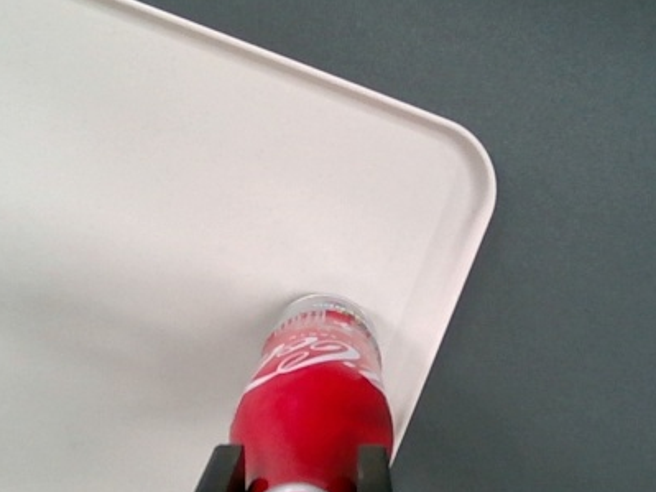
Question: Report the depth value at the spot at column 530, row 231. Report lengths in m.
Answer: ~0.298 m.

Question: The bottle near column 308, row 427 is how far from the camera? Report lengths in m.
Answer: ~0.156 m.

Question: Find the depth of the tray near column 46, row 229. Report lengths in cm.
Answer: ~30.4 cm.

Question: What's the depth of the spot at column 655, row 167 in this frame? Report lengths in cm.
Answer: ~29.6 cm.

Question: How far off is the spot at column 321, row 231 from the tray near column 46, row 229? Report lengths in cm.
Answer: ~13.2 cm.

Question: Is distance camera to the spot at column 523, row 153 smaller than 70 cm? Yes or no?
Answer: Yes.

